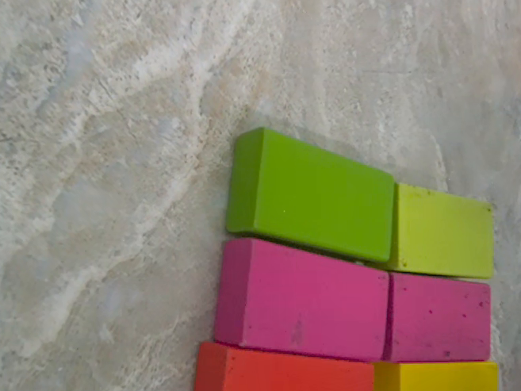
Edge to edge, how wide is the green block at x=312, y=198? (Unit: millimetres) Number only. 29
Camera distance of the pink block at x=307, y=304? (Unit: millimetres) Number only. 163
